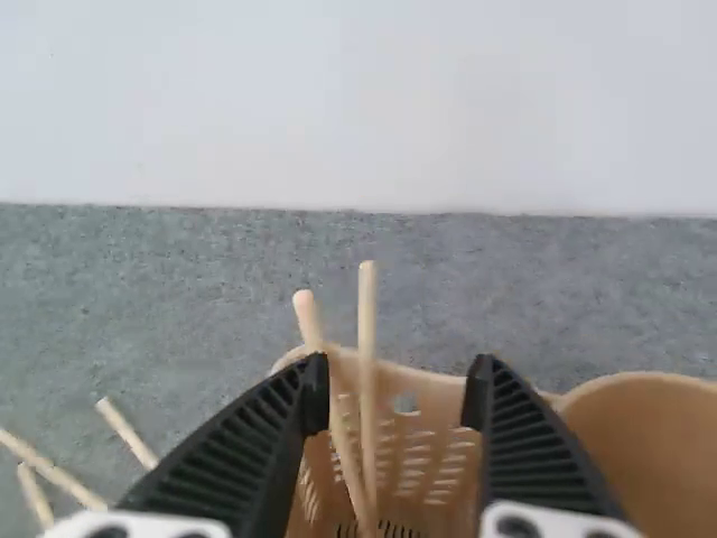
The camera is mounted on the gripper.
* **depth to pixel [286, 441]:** 0.097 m
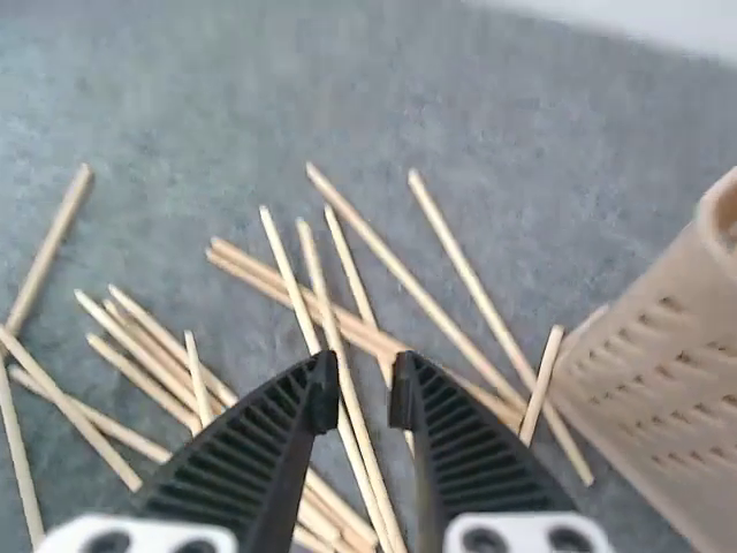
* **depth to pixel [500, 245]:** 0.296 m
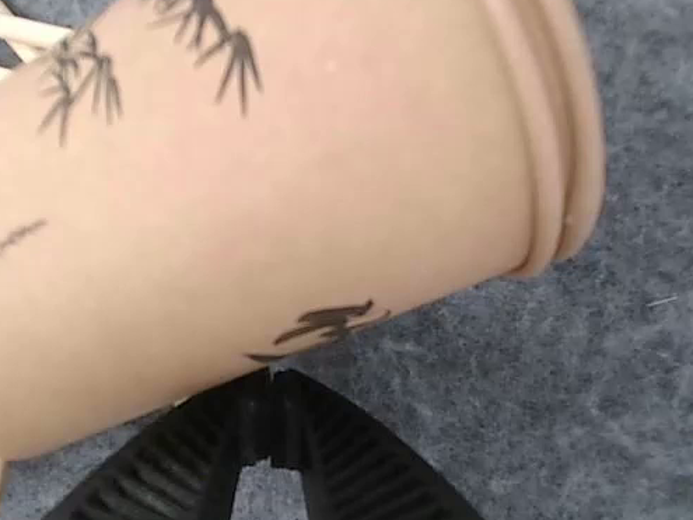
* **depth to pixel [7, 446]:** 0.086 m
